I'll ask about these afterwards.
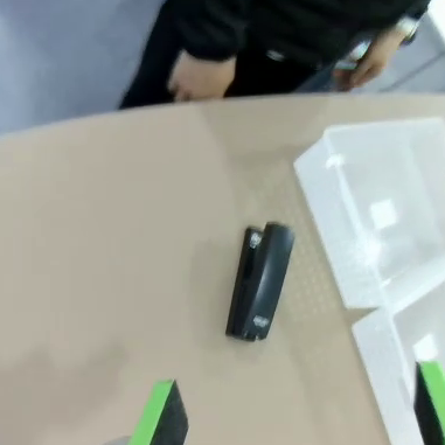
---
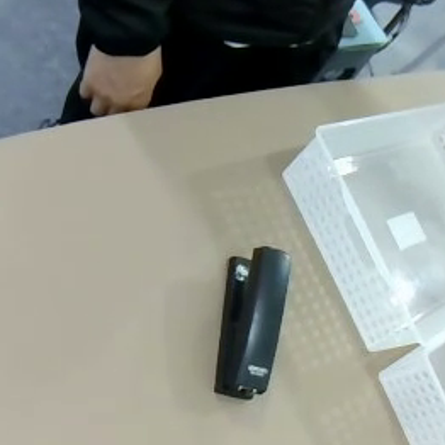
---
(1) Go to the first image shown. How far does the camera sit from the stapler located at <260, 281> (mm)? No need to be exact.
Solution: Around 400 millimetres.
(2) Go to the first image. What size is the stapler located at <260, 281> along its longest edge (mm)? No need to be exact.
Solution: It comes to about 117 millimetres.
